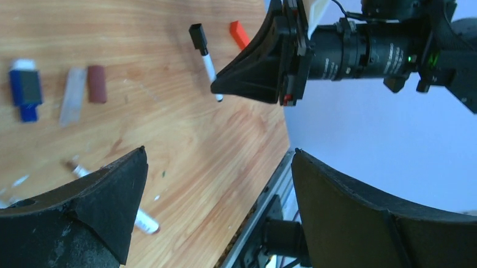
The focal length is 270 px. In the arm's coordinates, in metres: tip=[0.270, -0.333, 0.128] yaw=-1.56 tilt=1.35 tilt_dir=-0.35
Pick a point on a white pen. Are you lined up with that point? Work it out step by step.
White pen: pixel (146, 223)
Where the gripper would land if it went straight down: (91, 164)
Error right in the image ≈ 0.057 m
Error up in the image ≈ -0.049 m
Image right, in the arm's axes = (cos(yaw), sin(yaw)) = (cos(-1.56), sin(-1.56)) = (0.011, -1.000)
Image up, in the arm's axes = (-sin(yaw), cos(yaw)) = (1.000, 0.011)
Move = error right × image right + error up × image up = 0.057 × (0.011, -1.000) + (-0.049) × (1.000, 0.011) = (-0.048, -0.058) m
Target = tip + move = (0.270, -0.333) + (-0.048, -0.058) = (0.222, -0.391) m
Distance to move = √((-0.048)² + (-0.058)²) = 0.075 m
Lined up (within 0.02 m)? 0.075 ≥ 0.02, so no
